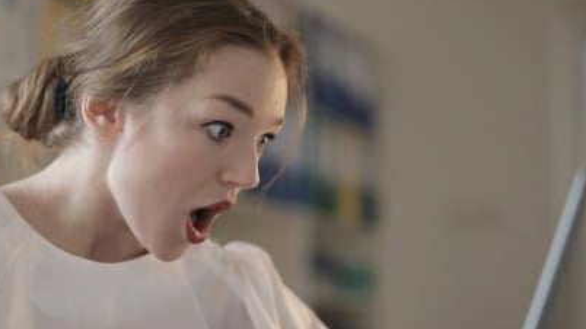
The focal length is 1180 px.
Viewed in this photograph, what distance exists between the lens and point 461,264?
17.3 ft

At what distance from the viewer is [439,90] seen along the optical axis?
5426mm

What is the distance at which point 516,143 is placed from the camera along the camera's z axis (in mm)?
5259

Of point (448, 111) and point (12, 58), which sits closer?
point (12, 58)

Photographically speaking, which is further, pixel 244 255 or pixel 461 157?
pixel 461 157

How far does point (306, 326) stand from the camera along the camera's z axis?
1.54 metres

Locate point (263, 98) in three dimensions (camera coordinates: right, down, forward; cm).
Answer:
(-3, -7, 124)

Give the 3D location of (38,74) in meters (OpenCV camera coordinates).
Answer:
(-0.29, -0.10, 1.35)

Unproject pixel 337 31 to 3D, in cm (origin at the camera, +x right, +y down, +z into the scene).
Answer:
(18, -54, 475)

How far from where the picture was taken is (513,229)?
17.1 feet

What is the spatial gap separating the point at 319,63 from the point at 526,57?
1196 mm

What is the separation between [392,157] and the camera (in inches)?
213

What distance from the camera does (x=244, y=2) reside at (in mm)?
1331

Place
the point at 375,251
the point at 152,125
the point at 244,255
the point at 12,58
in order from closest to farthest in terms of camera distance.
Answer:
the point at 152,125 → the point at 244,255 → the point at 12,58 → the point at 375,251

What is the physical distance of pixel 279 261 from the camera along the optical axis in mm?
4277

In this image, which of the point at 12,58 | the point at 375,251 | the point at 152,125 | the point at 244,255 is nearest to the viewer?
the point at 152,125

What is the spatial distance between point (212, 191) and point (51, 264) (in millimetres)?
184

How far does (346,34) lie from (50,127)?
140 inches

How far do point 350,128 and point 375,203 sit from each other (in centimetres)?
44

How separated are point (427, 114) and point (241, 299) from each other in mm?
4049

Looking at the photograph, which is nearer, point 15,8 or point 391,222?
point 15,8

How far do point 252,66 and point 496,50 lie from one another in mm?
4241

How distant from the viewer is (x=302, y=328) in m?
1.53
